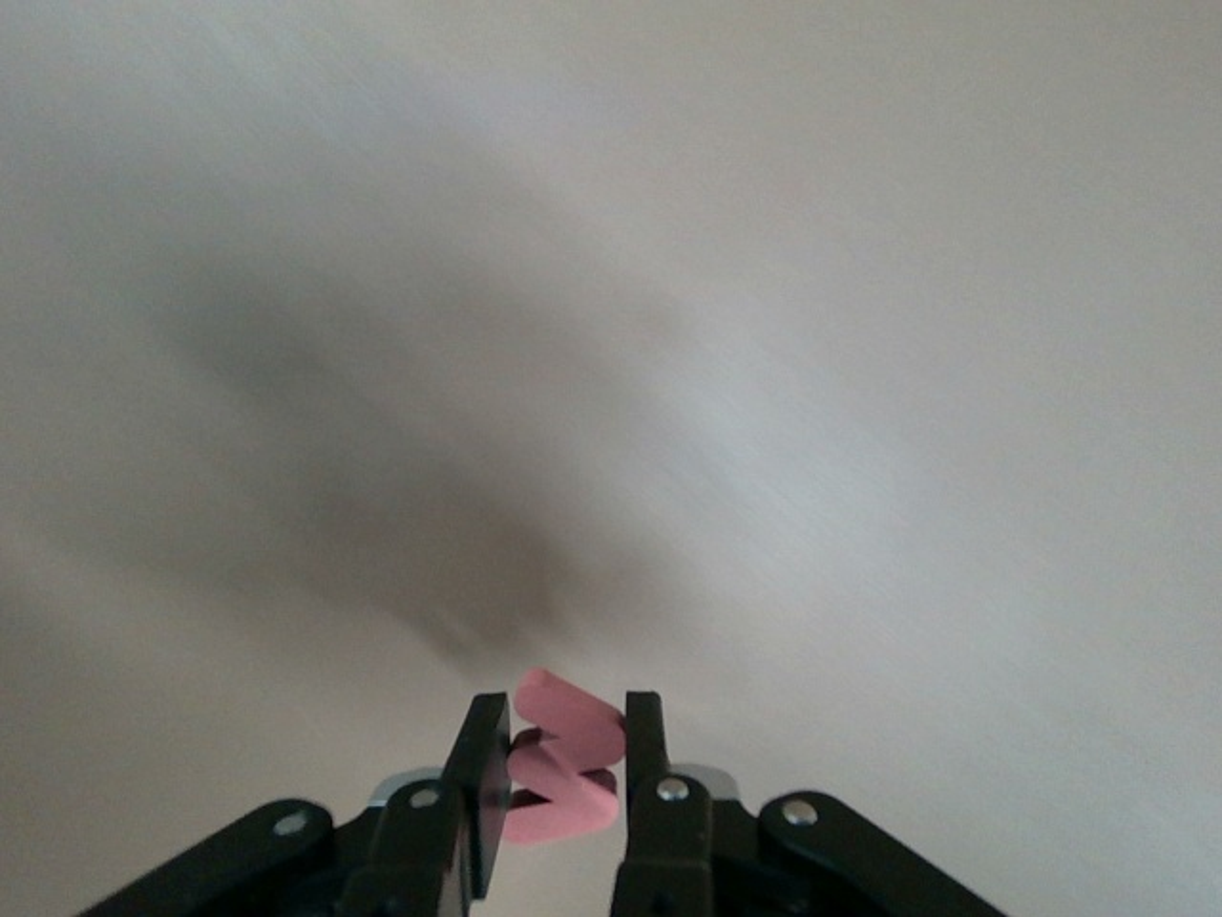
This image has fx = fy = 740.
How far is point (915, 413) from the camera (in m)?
0.207
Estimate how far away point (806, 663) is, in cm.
21.4
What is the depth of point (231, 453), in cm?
20.2
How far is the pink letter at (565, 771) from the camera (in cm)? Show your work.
Physical size ≈ 3.2 cm
Edge pixels: (559, 839), (573, 683)
Size in pixels = √((573 − 559)² + (839 − 683)²) = 157 px
Depth = focal length × physical size / size in pixels = 740 × 3.2 / 157 = 15.1 cm
